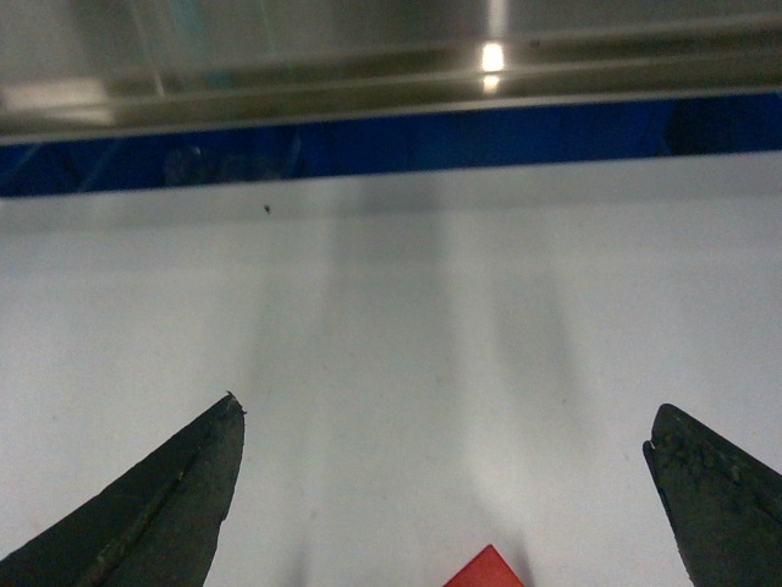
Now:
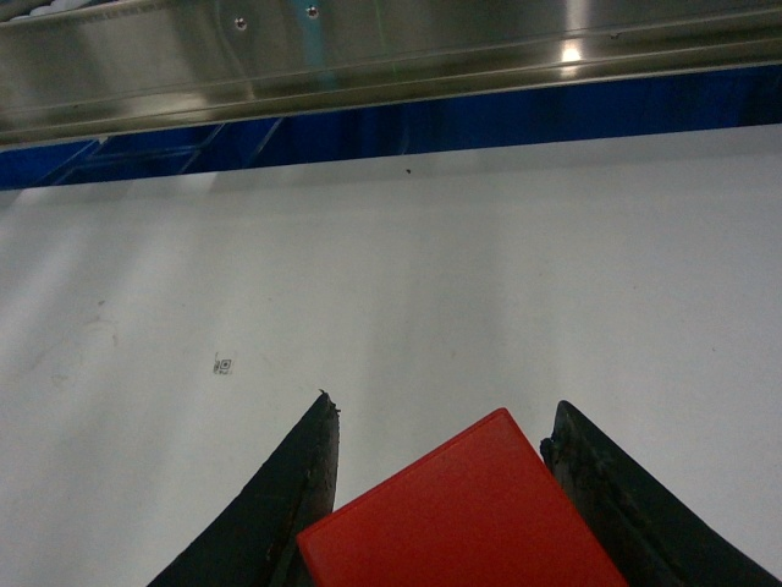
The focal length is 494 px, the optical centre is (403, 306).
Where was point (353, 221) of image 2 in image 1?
[187, 289]
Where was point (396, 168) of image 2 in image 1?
[251, 203]
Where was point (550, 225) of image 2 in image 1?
[458, 298]
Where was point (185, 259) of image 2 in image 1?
out of view
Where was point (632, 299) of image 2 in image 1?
[570, 420]
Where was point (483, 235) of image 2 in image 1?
[366, 313]
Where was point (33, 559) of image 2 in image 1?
out of view
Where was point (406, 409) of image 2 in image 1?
out of view
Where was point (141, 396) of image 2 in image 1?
out of view
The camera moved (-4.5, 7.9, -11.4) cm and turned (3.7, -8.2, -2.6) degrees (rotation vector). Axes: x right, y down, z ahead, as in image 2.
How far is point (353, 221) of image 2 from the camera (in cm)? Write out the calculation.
In image 1: (187, 289)
Lens distortion: small
With the camera's turn undone = (187, 289) rotated by (-3.7, 8.2, 2.6) degrees = (267, 313)
Disparity in y = 313 − 221 = 92 px
Pixels from centre = 313 − 306 = 7 px
Depth = (focal length × move down − pixels from centre × move ahead) / disparity = (494 × 7.9 − 7 × (-11.4)) / 92 = (3902.6 − (-79.8)) / 92 = 3982.4 / 92 = 43.3 cm
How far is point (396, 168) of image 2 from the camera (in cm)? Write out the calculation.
In image 1: (251, 203)
Lens distortion: small
With the camera's turn undone = (251, 203) rotated by (-3.7, 8.2, 2.6) degrees = (331, 234)
Disparity in y = 234 − 168 = 66 px
Pixels from centre = 234 − 306 = -72 px
Depth = (focal length × move down − pixels from centre × move ahead) / disparity = (494 × 7.9 − (-72) × (-11.4)) / 66 = (3902.6 − 820.8) / 66 = 3081.8 / 66 = 46.7 cm
